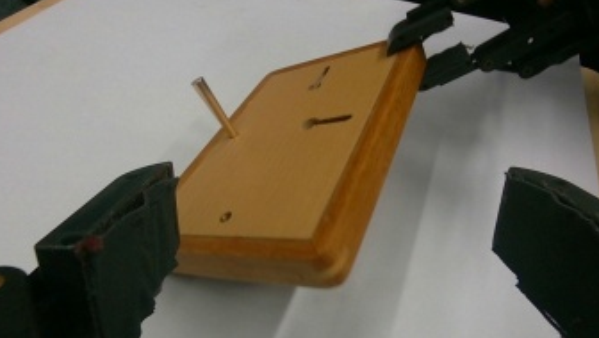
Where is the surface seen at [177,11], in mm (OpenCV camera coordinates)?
(-123, -159, 390)

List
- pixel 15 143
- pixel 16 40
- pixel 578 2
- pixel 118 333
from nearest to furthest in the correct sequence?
pixel 118 333 → pixel 578 2 → pixel 15 143 → pixel 16 40

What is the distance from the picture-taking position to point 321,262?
0.141 m

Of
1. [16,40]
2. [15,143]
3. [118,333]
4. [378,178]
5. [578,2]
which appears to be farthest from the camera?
[16,40]

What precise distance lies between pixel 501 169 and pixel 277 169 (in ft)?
0.579

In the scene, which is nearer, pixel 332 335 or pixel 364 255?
pixel 332 335

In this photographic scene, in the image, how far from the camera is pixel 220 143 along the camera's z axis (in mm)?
238

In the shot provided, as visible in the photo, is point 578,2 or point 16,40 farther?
point 16,40

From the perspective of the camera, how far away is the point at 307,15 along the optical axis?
40.2 cm

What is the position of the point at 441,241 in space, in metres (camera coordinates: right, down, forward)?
(0.085, 0.043, 0.230)

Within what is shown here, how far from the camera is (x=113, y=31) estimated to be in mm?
359

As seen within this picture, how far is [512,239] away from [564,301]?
0.059ft

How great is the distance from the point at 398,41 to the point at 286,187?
0.113m

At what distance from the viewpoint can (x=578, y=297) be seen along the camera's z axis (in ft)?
0.233

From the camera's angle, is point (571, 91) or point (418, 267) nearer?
point (418, 267)

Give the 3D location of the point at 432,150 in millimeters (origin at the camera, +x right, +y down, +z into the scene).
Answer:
(97, -14, 281)

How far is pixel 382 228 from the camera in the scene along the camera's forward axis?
9.17 inches

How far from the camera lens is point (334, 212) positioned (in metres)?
0.150

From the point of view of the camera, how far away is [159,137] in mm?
271

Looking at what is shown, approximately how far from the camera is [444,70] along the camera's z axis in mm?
230

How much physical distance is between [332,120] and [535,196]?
12.9 centimetres

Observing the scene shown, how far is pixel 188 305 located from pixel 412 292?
118 millimetres

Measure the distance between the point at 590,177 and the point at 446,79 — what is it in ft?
0.466
